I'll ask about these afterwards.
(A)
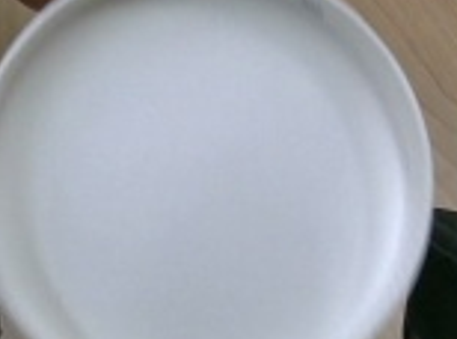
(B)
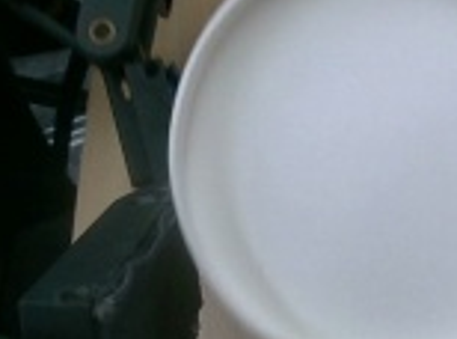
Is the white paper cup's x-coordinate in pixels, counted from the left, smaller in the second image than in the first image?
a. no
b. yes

a

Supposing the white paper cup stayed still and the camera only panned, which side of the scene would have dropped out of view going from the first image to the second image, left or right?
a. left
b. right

b

